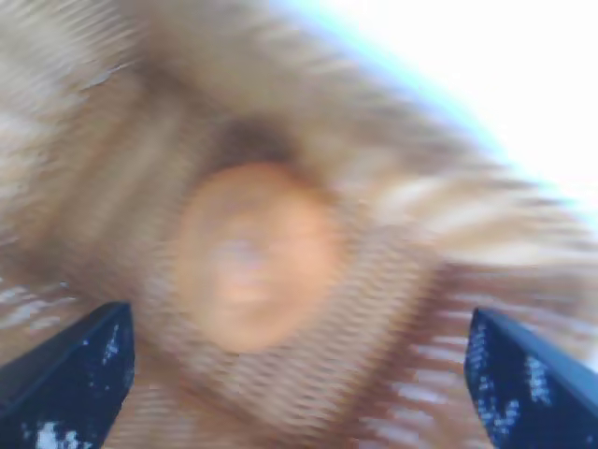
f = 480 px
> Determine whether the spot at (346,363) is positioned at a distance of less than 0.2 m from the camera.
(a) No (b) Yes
a
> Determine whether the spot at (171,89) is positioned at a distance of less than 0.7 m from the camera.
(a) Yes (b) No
a
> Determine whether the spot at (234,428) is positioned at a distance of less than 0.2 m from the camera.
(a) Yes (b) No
b
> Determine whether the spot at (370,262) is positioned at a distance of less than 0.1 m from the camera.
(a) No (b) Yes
a
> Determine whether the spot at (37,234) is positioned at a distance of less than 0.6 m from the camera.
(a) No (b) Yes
b
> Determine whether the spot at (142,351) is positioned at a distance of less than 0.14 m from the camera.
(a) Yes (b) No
b
